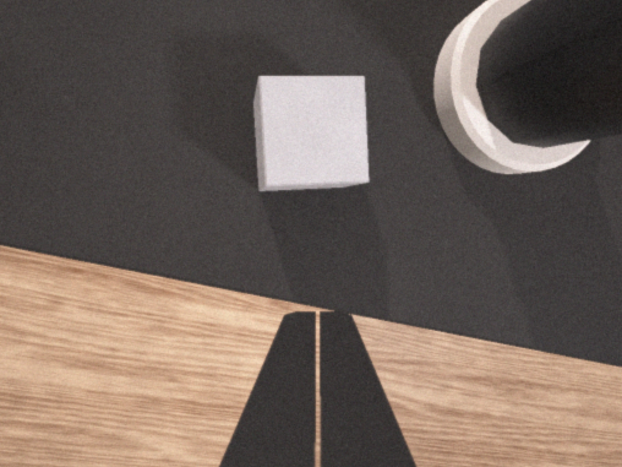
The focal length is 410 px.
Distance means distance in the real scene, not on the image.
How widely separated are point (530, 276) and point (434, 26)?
0.476 feet

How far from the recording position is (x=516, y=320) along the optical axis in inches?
9.07

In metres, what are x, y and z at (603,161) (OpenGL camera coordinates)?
(0.167, 0.041, -0.235)

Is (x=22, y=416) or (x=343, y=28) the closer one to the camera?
(x=343, y=28)

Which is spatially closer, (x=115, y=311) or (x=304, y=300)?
(x=304, y=300)

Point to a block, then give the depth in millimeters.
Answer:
(310, 131), 160 millimeters

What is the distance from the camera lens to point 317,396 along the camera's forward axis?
107.1cm

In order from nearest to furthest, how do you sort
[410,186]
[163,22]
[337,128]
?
[337,128] < [163,22] < [410,186]

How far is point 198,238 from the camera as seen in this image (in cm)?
19.6

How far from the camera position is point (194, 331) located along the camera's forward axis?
1.00 m

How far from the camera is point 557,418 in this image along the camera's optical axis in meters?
1.21

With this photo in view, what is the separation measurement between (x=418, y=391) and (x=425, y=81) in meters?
1.07

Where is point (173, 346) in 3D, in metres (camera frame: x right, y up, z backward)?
(-0.333, -0.272, -0.995)

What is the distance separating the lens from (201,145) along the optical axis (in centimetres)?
19.3

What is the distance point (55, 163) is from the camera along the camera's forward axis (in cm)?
18.2

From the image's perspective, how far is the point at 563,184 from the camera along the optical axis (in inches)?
9.10

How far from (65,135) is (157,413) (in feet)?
3.22

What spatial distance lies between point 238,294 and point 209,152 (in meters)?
0.85
